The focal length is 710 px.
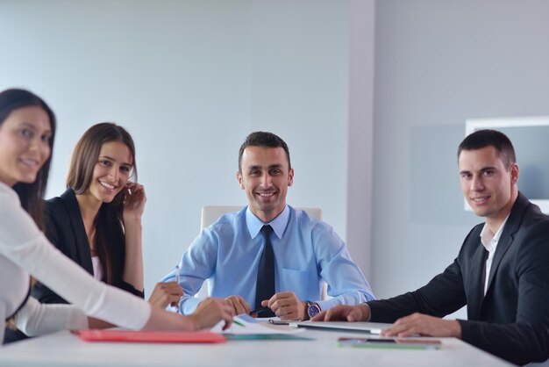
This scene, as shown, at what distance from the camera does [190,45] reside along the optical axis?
16.7ft

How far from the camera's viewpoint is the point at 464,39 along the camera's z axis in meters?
4.50

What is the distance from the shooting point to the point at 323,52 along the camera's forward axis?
455 cm

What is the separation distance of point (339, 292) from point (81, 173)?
44.3 inches

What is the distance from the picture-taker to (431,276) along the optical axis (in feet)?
14.8

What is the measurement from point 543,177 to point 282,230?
6.56ft

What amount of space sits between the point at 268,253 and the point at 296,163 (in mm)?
1759

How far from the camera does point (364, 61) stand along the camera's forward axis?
4602 mm

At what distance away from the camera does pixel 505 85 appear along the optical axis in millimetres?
4395

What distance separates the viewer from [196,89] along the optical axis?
5066 mm

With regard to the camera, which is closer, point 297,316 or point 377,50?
point 297,316

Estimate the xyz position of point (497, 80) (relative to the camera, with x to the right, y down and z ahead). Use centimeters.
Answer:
(139, -64, 442)

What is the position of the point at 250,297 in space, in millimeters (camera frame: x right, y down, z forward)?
(-98, 463, 2895)

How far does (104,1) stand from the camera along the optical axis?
535cm

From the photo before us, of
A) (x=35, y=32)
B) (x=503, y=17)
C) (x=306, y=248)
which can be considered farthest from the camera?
(x=35, y=32)

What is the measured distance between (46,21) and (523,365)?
15.0ft

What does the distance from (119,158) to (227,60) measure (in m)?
2.33

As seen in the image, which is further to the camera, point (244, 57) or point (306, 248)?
point (244, 57)

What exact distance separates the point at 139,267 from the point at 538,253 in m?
1.51

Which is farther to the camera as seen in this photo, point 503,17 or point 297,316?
point 503,17

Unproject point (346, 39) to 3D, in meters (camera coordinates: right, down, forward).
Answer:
(0.46, -0.91, 4.49)

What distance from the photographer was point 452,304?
2.66m

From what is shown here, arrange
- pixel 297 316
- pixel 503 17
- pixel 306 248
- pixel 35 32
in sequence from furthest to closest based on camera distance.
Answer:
1. pixel 35 32
2. pixel 503 17
3. pixel 306 248
4. pixel 297 316
